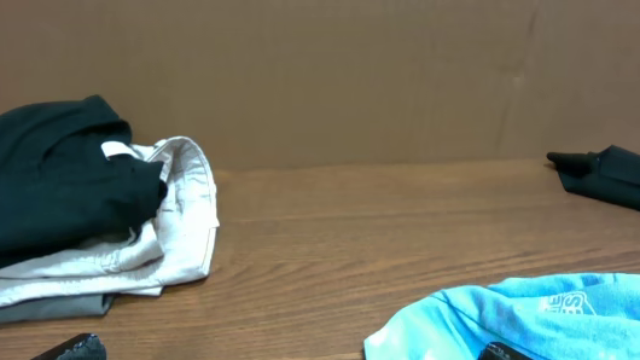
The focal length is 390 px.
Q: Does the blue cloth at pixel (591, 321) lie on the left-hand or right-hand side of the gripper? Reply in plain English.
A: Measured against the claw, the blue cloth at pixel (591, 321) lies right.
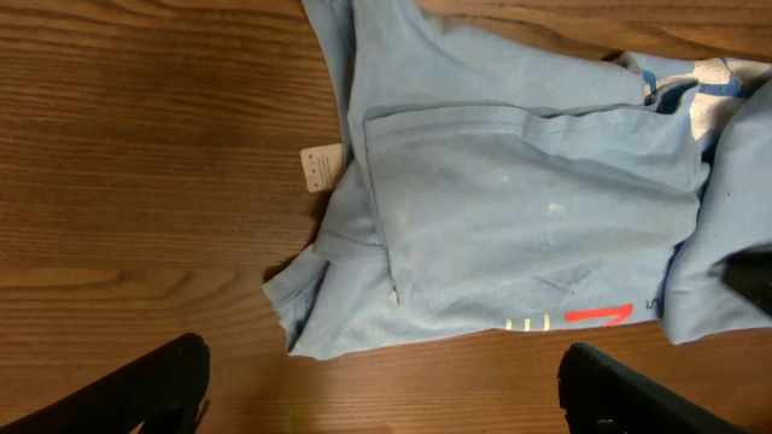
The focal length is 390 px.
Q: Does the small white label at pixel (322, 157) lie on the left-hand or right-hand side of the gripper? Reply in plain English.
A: Measured against the claw, the small white label at pixel (322, 157) lies left.
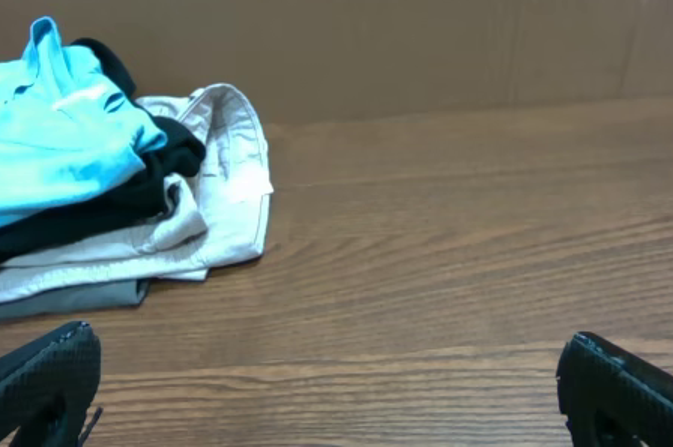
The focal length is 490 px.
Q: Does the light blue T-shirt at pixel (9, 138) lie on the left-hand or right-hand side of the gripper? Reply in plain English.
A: Measured against the claw, the light blue T-shirt at pixel (9, 138) lies left.
